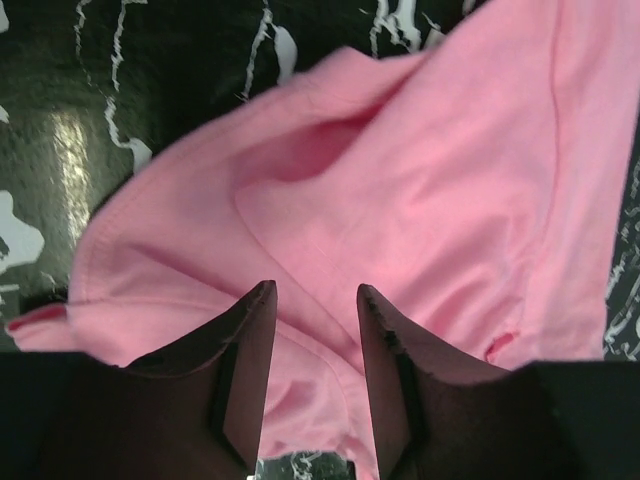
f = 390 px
> I'd like to know which is nearer the camera: the pink t-shirt at (430,200) or the point at (401,65).
the point at (401,65)
> I'd like to know which is nearer the camera: the point at (204,352) or the point at (416,50).
the point at (204,352)
> I'd like to know which is nearer the camera: the point at (100,380) or the point at (424,25).
the point at (100,380)
> how far away is the point at (53,323) from the camera in this shot
No need to be exact.
~154 mm
> the depth at the point at (214,236)? No need to be exact.
~177 mm
> how far away is the point at (100,380) from the pink t-shirt at (430,200)
No need to be exact.
~180 mm
